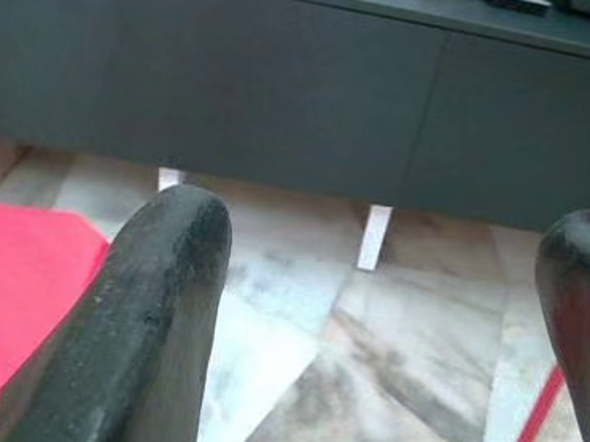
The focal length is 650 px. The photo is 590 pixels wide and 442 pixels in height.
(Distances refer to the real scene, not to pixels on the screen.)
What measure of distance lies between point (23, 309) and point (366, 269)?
83.4 centimetres

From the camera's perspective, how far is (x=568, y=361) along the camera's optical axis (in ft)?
0.304

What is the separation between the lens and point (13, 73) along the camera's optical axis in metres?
1.004

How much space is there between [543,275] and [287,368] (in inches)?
39.16

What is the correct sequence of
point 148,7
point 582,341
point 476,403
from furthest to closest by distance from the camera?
1. point 476,403
2. point 148,7
3. point 582,341

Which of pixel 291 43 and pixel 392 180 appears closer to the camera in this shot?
pixel 291 43

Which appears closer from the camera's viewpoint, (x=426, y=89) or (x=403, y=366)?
(x=426, y=89)

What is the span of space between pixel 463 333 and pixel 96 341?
1.172m

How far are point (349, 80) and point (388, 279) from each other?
0.460m

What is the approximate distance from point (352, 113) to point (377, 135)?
0.056 metres

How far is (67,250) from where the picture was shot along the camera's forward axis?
22.72 inches

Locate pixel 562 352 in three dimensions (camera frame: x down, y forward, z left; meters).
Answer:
(0.020, 0.096, -0.041)

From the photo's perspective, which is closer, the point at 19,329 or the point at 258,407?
the point at 19,329

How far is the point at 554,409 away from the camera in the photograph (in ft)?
1.420

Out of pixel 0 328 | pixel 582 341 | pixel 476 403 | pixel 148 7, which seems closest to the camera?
pixel 582 341

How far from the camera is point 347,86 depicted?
960 millimetres

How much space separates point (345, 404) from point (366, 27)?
1.899ft

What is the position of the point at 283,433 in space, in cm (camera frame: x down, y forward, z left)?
(31.7, 97.1, 1.7)

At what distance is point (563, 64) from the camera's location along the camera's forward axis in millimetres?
897

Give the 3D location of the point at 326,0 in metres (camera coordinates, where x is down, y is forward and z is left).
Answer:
(-0.308, 0.889, -0.044)

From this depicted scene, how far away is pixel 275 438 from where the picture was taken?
37.98 inches

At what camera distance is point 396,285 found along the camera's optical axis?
1250 mm

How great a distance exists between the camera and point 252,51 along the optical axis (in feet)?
3.095
